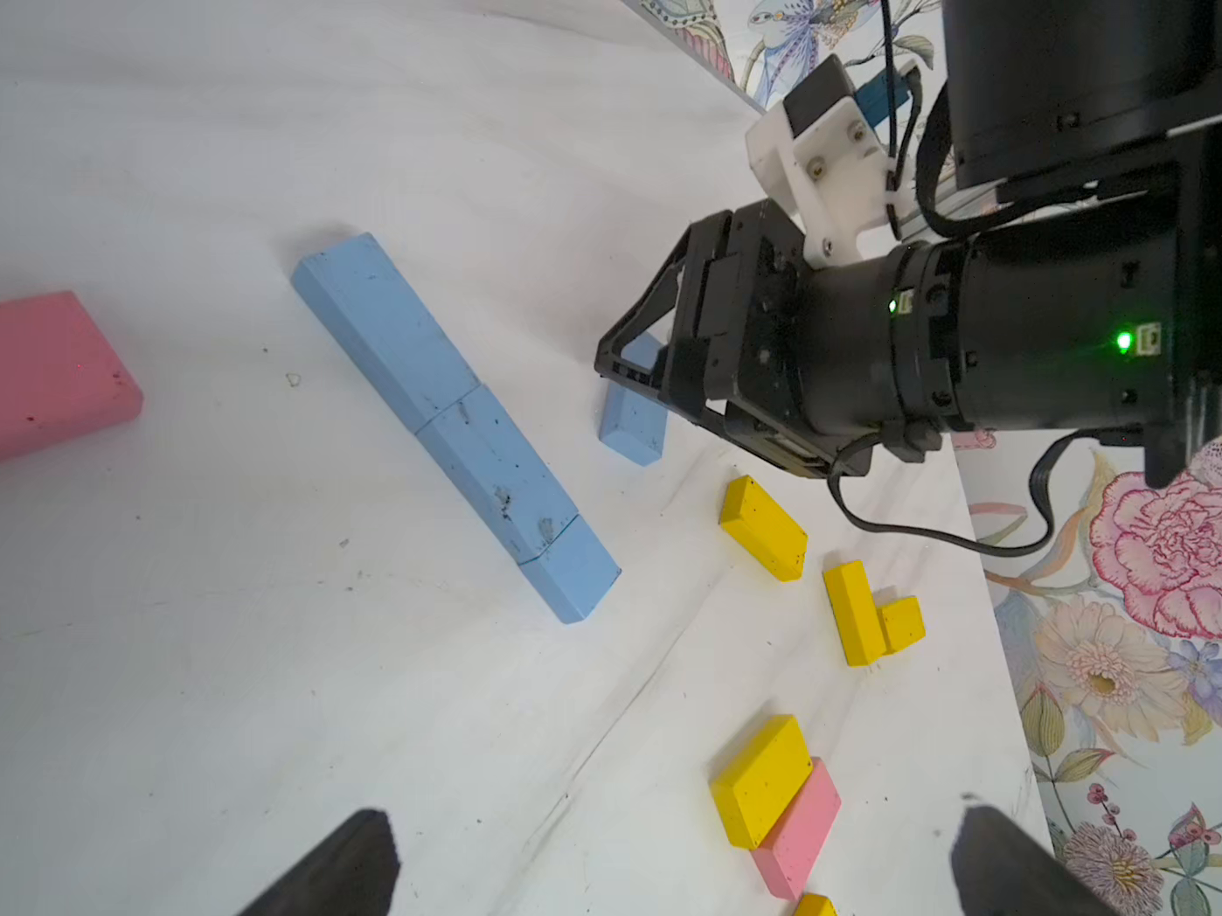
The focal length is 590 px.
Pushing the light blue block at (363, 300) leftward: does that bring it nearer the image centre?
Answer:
no
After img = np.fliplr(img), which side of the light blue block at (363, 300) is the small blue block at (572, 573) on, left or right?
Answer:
left
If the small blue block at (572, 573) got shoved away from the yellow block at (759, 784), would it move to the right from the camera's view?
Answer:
no
